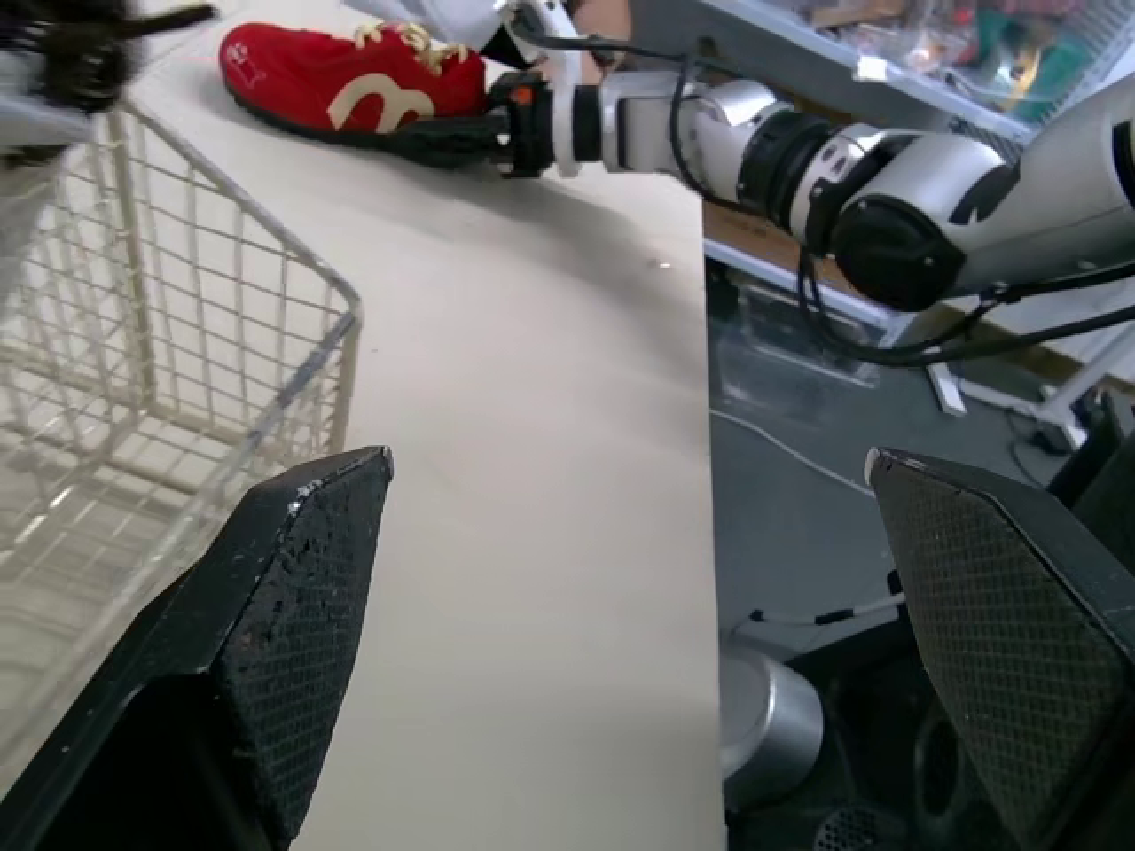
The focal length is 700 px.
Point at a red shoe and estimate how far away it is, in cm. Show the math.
Pixel: (321, 87)
Endpoints: (227, 85), (485, 85)
Size in the image = 485 − 227 = 258 px
Physical size ≈ 16.1 cm
Depth = focal length × physical size ÷ size in the image = 700 × 16.1 ÷ 258 = 43.7 cm
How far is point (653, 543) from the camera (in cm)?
30.7
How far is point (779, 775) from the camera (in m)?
0.383
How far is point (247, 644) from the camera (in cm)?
6.1
